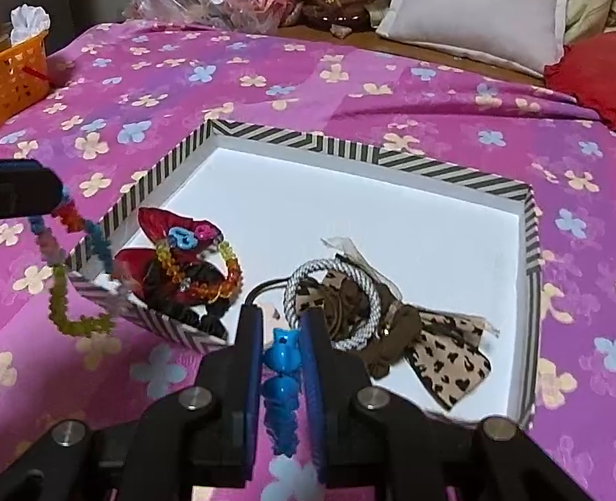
Taking depth into account, what's the distance between the surface at (521,114) and the surface at (114,173) (cm)?

51.2

Taking depth into account, what's the distance between the surface at (40,178) and the surface at (106,386) (cm)?

16.5

Taking depth into account, what's the distance between the surface at (376,82) and the surface at (427,347) (cm)?

40.5

